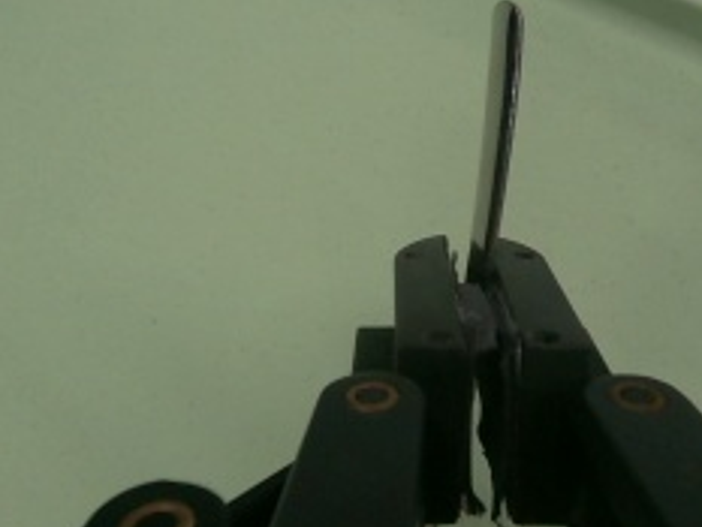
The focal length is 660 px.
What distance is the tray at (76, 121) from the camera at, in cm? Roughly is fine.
About 21 cm
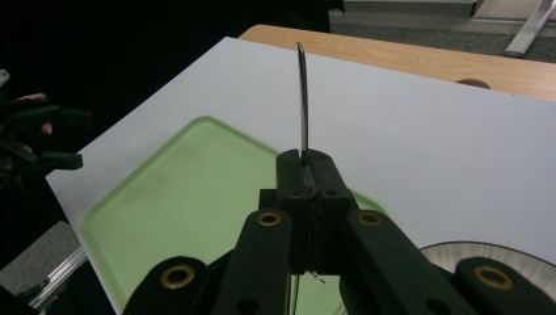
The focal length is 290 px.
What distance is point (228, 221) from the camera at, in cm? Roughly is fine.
About 36 cm
